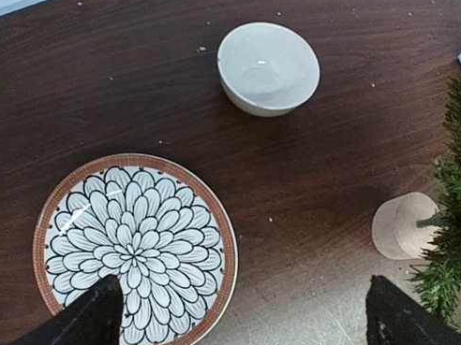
The plate at (131, 247) should sit in the middle of the final image. Adding canvas is not allowed, only trimming: which side, right or left? Format: JSON
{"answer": "right"}

Suppose a half-photo thumbnail must include the part of the plate at (131, 247). Which half, right or left, should it show? Format: JSON
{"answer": "left"}

